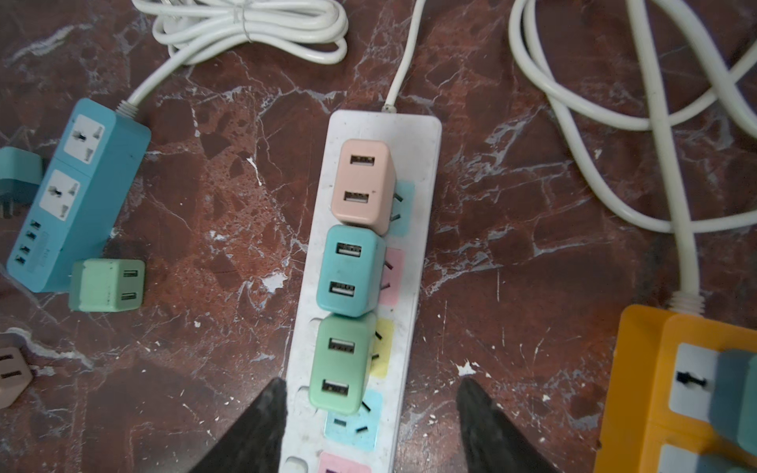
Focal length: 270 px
### Scanning the image left to right, which of the white power strip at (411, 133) or the green plug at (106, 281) would the arm reach last?
the white power strip

### If the camera photo were rotated 360 degrees, which side of the white power strip would the green plug appear on: left or right?
left

### Measuring in pixels up from the bottom edge of the photo, is the white power strip at a lesser height than the green plug?
no

